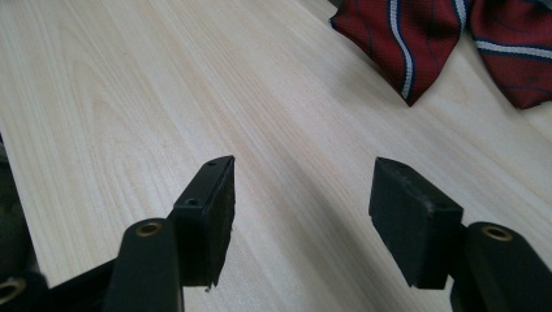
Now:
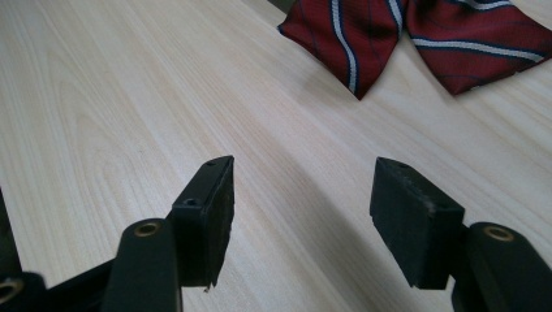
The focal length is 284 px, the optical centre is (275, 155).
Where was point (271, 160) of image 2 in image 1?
[309, 167]
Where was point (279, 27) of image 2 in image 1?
[331, 20]
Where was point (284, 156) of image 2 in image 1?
[324, 163]
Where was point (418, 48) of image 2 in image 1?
[481, 52]
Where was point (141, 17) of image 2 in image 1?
out of view
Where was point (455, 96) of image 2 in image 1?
[520, 111]
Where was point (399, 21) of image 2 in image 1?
[462, 19]
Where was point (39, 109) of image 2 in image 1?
[52, 90]
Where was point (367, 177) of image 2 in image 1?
hidden
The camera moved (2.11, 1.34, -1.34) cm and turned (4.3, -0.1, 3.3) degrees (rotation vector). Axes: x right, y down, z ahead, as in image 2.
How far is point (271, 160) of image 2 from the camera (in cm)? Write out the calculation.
Same point in image 1: (309, 167)
Lens distortion: small
With the camera's turn undone = (309, 167) rotated by (-4.3, 0.1, -3.3) degrees = (311, 186)
Disparity in x = 311 - 271 = 40 px
Pixels from centre = 311 - 275 = 36 px
Depth = (focal length * move right - pixels from centre * move ahead) / disparity = (284 * 2.11 - 36 * (-1.34)) / 40 = (599.24 - (-48.24)) / 40 = 647.48 / 40 = 16.2 cm
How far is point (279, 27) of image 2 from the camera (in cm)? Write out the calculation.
Same point in image 1: (331, 20)
Lens distortion: small
With the camera's turn undone = (331, 20) rotated by (-4.3, 0.1, -3.3) degrees = (323, 42)
Disparity in x = 323 - 279 = 44 px
Pixels from centre = 323 - 275 = 48 px
Depth = (focal length * move right - pixels from centre * move ahead) / disparity = (284 * 2.11 - 48 * (-1.34)) / 44 = (599.24 - (-64.32)) / 44 = 663.56 / 44 = 15.1 cm
